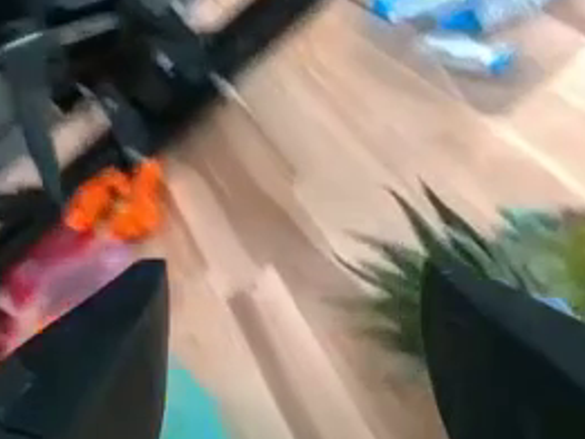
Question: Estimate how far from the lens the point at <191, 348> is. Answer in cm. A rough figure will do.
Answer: 54 cm.

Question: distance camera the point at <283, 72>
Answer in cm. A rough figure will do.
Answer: 66 cm or so.

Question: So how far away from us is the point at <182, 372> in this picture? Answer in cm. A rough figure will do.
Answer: Estimated at 53 cm.

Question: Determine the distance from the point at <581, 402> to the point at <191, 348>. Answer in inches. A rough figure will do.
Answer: Just about 19 in.

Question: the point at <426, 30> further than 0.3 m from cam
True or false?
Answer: true

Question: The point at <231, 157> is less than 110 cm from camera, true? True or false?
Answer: true

